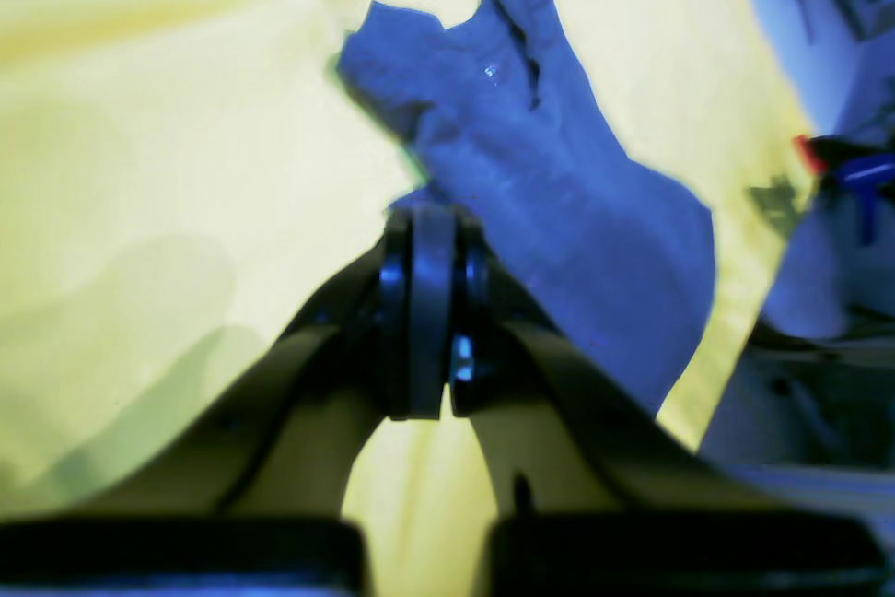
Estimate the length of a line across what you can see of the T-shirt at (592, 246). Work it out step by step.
Real size ≈ 29.7 cm
Endpoints: (427, 13), (681, 372)
Size in pixels = √((681 − 427)² + (372 − 13)²) = 440 px
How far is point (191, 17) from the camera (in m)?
0.209
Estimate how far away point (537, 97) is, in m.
0.333
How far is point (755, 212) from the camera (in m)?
0.507
